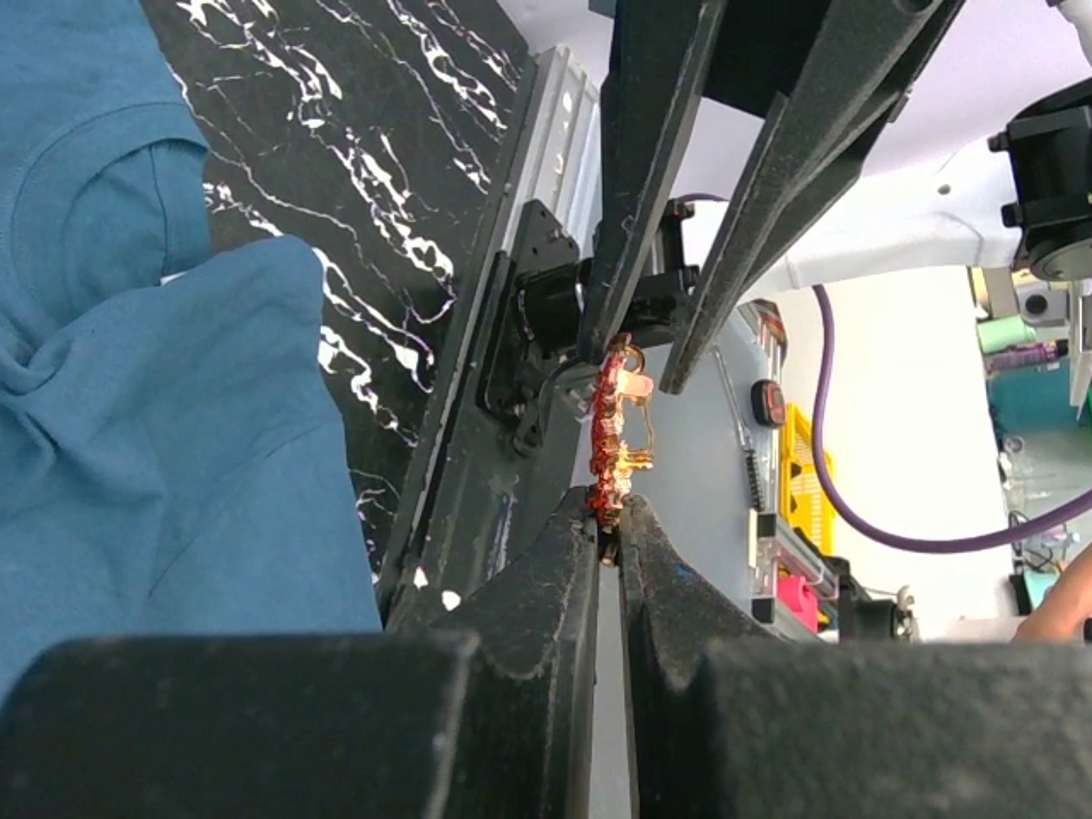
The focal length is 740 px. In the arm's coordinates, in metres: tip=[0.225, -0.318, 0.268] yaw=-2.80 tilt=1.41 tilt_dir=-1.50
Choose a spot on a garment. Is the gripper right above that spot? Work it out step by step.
Garment: at (132, 502)
Going straight down, the gripper lands at: (49, 591)
Offset right in the picture ~ 0.012 m
Offset up in the picture ~ 0.033 m
Picture right, in the arm's axes = (cos(yaw), sin(yaw)) = (cos(-2.80), sin(-2.80)) = (-0.942, -0.335)
Picture up, in the arm's axes = (-sin(yaw), cos(yaw)) = (0.335, -0.942)
Move = offset right * picture right + offset up * picture up = 0.012 * (-0.942, -0.335) + 0.033 * (0.335, -0.942) = (0.000, -0.035) m
Goal = tip + move = (0.225, -0.318) + (0.000, -0.035) = (0.225, -0.353) m
Distance to move = sqrt(0.000**2 + (-0.035)**2) = 0.035 m
Lined up (within 0.02 m)? 0.035 >= 0.02, so no
